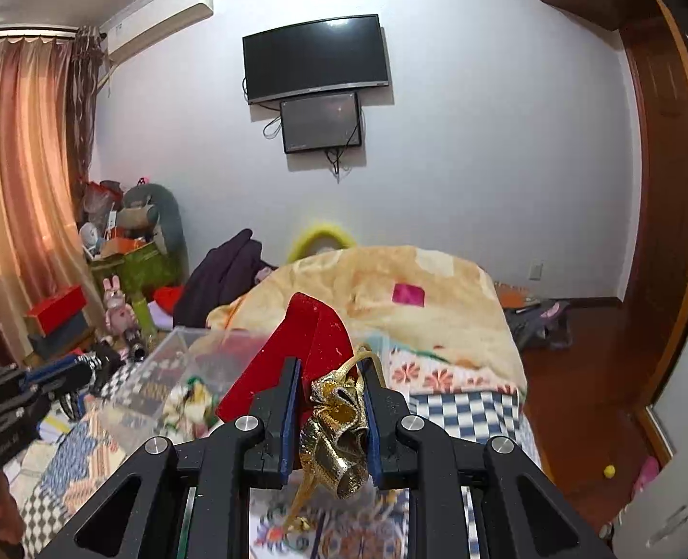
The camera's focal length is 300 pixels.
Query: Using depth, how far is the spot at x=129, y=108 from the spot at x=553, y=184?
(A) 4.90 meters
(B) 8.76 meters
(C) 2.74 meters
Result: C
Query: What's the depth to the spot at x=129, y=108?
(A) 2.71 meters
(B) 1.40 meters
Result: B
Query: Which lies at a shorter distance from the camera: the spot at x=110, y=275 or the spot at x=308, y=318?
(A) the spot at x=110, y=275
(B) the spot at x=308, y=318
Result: B
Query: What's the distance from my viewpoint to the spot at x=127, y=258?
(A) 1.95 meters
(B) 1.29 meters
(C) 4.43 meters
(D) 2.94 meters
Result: B
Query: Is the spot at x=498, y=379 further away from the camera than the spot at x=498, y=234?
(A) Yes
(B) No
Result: B
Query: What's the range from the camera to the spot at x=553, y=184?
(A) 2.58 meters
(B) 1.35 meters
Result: B
